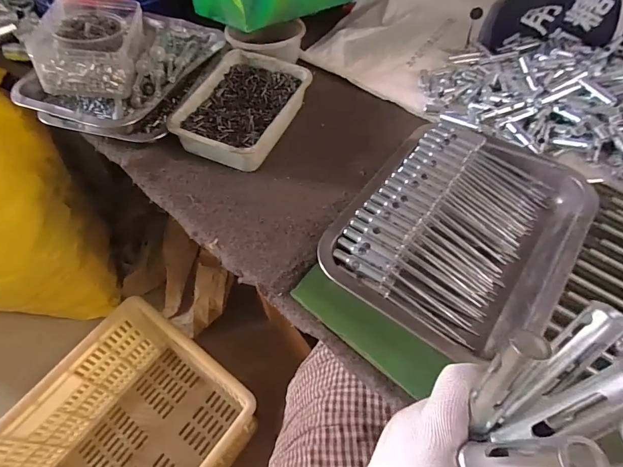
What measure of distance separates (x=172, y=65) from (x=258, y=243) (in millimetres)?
279

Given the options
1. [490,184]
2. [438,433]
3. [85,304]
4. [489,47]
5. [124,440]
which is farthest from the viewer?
[85,304]

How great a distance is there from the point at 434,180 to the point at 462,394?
22.1cm

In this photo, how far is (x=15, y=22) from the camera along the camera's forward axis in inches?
22.55

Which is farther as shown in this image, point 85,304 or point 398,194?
point 85,304

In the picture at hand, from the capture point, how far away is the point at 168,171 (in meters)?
0.43

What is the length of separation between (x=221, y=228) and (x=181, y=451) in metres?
0.63

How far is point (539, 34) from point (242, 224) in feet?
1.81

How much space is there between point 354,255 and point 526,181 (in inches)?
8.24

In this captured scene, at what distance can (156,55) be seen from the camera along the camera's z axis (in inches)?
18.22

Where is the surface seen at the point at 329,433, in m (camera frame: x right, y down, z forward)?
(0.017, 0.215, 0.403)

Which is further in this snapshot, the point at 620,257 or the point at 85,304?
the point at 85,304

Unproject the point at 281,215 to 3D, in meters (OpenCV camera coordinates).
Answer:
(-0.035, -0.020, 0.413)

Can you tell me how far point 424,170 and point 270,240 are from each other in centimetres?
17.4

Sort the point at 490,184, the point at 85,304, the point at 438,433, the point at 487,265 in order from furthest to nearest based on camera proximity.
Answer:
the point at 85,304
the point at 490,184
the point at 487,265
the point at 438,433

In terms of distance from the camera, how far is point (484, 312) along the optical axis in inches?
13.87

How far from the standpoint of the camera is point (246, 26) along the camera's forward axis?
0.51m

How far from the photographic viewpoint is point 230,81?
0.50 m

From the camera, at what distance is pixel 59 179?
72.3 centimetres

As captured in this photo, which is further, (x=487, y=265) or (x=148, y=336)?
(x=148, y=336)

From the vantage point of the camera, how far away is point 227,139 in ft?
1.44

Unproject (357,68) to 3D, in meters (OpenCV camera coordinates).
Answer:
(0.067, -0.248, 0.570)

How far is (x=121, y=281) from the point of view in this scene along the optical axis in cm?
93.4
